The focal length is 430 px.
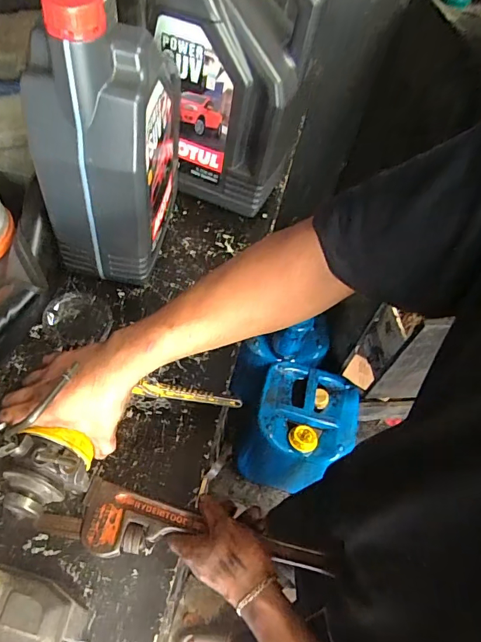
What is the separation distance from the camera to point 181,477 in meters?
0.49

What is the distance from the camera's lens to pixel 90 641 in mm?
382

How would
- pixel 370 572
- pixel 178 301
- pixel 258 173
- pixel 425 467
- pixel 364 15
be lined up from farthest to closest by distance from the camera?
pixel 364 15 → pixel 258 173 → pixel 178 301 → pixel 370 572 → pixel 425 467

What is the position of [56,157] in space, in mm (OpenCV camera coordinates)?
(-211, -179, 478)

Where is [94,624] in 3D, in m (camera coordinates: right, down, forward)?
(-0.151, 0.314, 0.389)

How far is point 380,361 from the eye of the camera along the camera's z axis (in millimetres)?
1161

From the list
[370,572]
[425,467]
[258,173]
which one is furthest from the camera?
[258,173]

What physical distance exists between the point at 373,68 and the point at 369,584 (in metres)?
1.14

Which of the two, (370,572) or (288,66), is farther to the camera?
(288,66)

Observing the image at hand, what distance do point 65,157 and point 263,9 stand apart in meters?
0.34

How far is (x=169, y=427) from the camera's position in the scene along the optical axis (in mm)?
530

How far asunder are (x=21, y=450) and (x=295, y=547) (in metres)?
0.30

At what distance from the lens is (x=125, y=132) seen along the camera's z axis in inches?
18.23

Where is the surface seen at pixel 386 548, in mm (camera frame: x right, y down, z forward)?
(101, 166, 307)

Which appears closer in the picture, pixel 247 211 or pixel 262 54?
pixel 262 54

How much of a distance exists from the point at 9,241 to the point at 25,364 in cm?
19.6

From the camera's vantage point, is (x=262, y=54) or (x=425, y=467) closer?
(x=425, y=467)

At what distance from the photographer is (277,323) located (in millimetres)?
438

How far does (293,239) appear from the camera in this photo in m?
0.41

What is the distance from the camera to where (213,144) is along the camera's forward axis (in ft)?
2.27

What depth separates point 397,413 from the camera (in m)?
1.56

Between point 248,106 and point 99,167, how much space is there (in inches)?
10.06

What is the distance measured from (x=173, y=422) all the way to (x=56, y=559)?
20.8 cm
